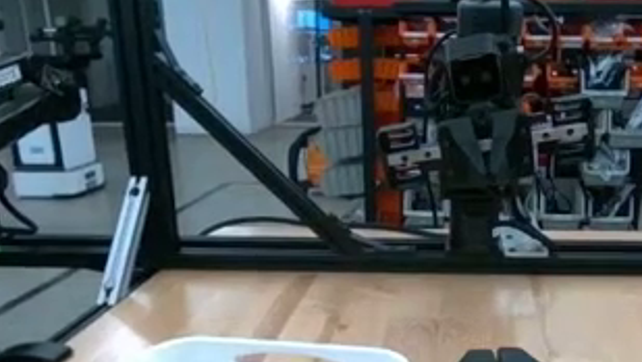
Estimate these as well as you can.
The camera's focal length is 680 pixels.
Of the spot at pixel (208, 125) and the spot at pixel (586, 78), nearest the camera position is the spot at pixel (208, 125).
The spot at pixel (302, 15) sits 4.95 metres from the camera.
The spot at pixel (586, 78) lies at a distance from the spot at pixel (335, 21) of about 0.98 metres.
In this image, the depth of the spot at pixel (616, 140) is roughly 2.05 metres.
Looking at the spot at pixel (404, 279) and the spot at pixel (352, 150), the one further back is the spot at pixel (352, 150).
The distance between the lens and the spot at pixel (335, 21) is 2.63 metres.
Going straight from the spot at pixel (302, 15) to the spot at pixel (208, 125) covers 4.34 metres.
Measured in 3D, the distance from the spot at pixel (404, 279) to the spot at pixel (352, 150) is 2.03 metres.
